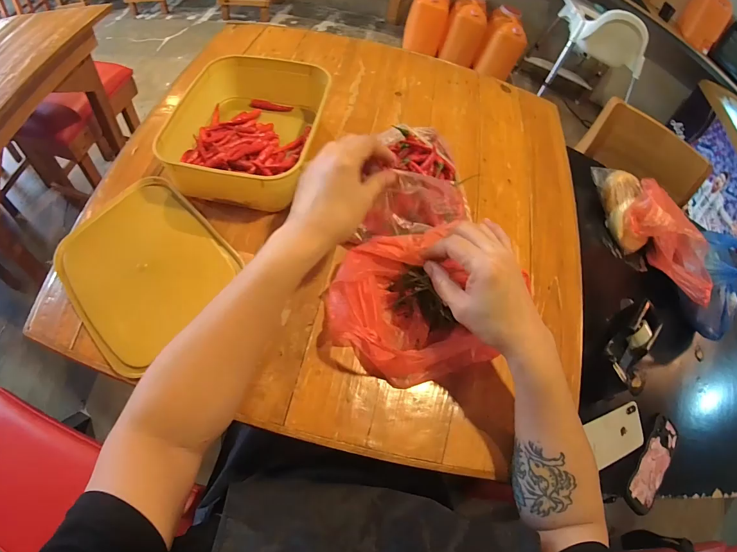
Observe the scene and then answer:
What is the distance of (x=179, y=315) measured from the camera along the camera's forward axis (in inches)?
13.30

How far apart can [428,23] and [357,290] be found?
5.890 feet

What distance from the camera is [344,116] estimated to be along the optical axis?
494 millimetres

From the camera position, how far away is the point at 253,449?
1.767 feet

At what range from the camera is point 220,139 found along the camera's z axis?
412 mm

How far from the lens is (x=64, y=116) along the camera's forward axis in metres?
0.809

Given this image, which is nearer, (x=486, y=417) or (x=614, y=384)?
(x=486, y=417)

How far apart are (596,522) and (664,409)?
31.2cm

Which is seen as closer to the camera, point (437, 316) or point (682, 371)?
point (437, 316)

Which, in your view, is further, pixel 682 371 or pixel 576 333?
pixel 682 371

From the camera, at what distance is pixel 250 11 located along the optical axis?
69.07 inches

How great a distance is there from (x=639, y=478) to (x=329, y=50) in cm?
78.8

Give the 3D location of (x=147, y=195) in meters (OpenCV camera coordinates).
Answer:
(-0.243, -0.094, 0.387)

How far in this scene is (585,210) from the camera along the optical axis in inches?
26.47

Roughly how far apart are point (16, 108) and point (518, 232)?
85.9 cm

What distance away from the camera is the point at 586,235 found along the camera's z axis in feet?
2.113

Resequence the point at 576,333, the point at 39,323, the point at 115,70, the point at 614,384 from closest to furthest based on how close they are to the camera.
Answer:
the point at 39,323 → the point at 576,333 → the point at 614,384 → the point at 115,70

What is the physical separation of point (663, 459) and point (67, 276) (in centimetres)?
82.4

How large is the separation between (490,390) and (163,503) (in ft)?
1.004

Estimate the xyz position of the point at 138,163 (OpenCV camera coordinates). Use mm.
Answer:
(-276, -142, 411)

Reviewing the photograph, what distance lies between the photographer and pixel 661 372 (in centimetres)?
49.6

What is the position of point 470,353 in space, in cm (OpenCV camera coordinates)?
(9.8, 7.2, 36.4)

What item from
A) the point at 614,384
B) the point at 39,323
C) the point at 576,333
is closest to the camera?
the point at 39,323
